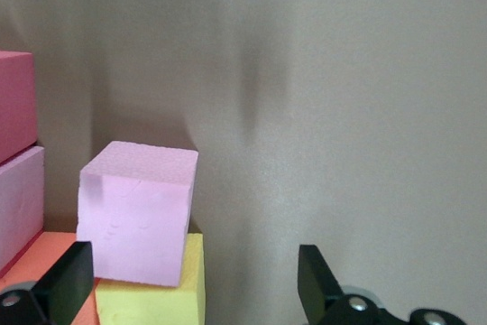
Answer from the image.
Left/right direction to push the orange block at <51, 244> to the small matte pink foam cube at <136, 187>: right.
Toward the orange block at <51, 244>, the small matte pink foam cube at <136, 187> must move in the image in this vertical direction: down.
